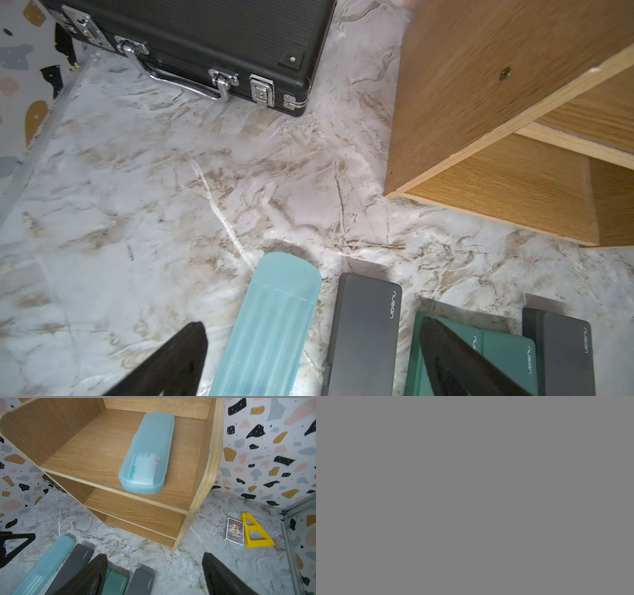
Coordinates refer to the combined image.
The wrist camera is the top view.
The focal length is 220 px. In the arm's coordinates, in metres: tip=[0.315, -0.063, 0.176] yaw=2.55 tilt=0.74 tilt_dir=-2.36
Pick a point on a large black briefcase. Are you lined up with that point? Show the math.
Large black briefcase: at (206, 41)
Spot straight below the gripper: (289, 292)
Offset right in the image ≈ -0.097 m
Offset up in the image ≈ 0.242 m
Image right, in the arm's axes = (cos(yaw), sin(yaw)) = (cos(2.55), sin(2.55)) = (-0.830, 0.558)
Image up, in the arm's axes = (-sin(yaw), cos(yaw)) = (-0.558, -0.830)
Move = offset right · image right + offset up · image up = -0.097 · (-0.830, 0.558) + 0.242 · (-0.558, -0.830) = (-0.055, -0.255) m
New position = tip + move = (0.315, -0.063) + (-0.055, -0.255) = (0.260, -0.318) m
Length of the move = √((-0.055)² + (-0.255)²) = 0.261 m
Lined up (within 0.02 m)? 0.261 ≥ 0.02, so no
